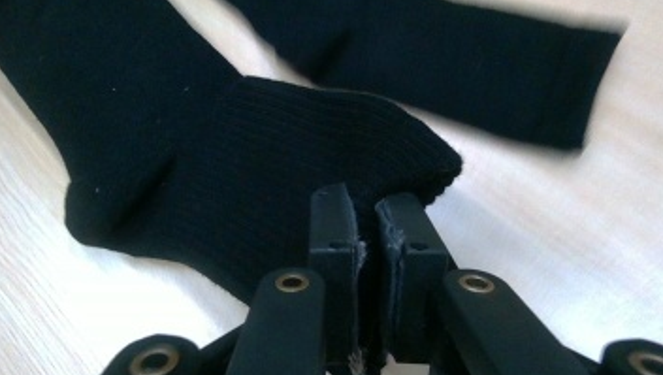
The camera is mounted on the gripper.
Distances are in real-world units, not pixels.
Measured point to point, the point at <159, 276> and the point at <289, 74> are 114 millimetres apart.
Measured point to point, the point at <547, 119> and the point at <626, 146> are 33 millimetres apart.
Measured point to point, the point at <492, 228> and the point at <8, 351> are 200 millimetres apart.
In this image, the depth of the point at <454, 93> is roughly 192 millimetres.
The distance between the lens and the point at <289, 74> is 208 millimetres.
